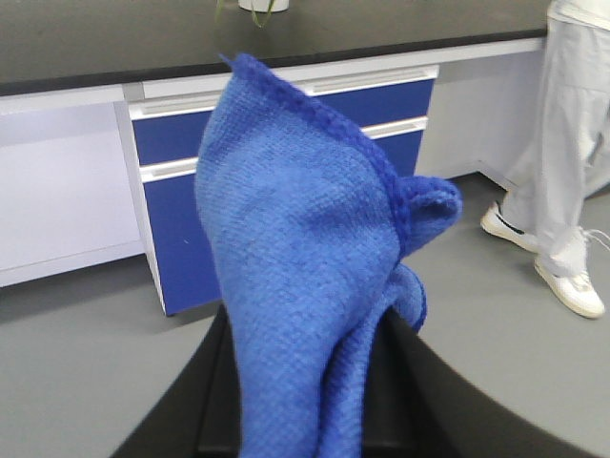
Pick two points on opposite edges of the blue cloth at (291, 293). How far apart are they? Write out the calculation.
Physical size: about 6.9 cm
Edge pixels: (242, 440), (349, 121)
Size in the image = sqrt((349 - 242)^2 + (440 - 121)^2) = 336 px
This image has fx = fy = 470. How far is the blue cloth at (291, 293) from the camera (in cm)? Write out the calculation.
Depth = focal length * physical size / size in the image = 470 * 6.9 / 336 = 9.7 cm
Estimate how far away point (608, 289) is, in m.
1.587
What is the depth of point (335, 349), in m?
0.096
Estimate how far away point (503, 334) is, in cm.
141.5
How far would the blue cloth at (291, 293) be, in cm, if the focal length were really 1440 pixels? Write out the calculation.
Depth = focal length * physical size / size in the image = 1440 * 6.9 / 336 = 29.6 cm
